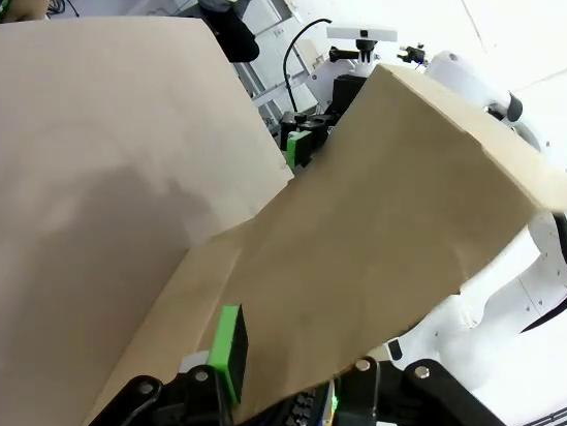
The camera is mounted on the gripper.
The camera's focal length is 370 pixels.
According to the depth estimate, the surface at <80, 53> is three hundred twenty-two millimetres from the camera.
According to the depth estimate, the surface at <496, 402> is two thousand ninety-four millimetres from the camera.
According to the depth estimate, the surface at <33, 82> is two hundred fifty-six millimetres from the camera.
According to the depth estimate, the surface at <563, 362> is one thousand nine hundred ninety-nine millimetres from the camera.
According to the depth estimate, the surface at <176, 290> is three hundred two millimetres from the camera.
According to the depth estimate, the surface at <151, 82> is four hundred thirty-two millimetres from the camera.
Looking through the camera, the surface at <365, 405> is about ninety-three millimetres away.
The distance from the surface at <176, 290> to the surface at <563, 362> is two thousand eight hundred eighty-one millimetres.
